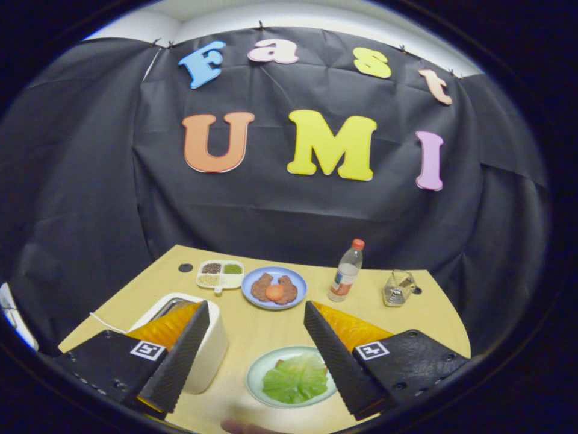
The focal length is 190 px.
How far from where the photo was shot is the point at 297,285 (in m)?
0.583

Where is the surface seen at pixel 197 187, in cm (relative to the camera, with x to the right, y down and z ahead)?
(-38.9, -14.8, 76.4)

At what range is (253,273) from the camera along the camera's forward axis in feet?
1.975

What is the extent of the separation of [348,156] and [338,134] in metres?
0.111

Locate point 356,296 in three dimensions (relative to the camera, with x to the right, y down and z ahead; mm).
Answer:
(234, 295, 565)

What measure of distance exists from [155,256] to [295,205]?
791mm

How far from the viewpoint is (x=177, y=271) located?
22.47 inches

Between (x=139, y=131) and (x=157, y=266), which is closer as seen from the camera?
(x=157, y=266)

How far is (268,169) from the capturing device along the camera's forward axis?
756 millimetres

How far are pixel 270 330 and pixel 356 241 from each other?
0.343 metres

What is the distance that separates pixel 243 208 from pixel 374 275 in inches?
24.61

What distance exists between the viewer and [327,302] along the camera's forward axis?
1.750ft

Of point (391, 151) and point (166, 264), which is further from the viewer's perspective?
point (391, 151)

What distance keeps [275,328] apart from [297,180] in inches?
23.89

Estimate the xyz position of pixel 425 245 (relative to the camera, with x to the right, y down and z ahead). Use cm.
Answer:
(73.7, 16.3, 82.0)

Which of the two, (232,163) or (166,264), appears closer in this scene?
(166,264)

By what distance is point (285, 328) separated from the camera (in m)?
0.419

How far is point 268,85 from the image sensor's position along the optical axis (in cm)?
64.1

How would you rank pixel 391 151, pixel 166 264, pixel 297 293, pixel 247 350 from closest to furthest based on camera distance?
pixel 247 350 < pixel 297 293 < pixel 166 264 < pixel 391 151

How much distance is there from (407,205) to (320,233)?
17.37 inches

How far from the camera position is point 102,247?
0.533 m

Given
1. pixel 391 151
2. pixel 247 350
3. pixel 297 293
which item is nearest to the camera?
pixel 247 350

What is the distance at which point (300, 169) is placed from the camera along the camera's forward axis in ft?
2.477
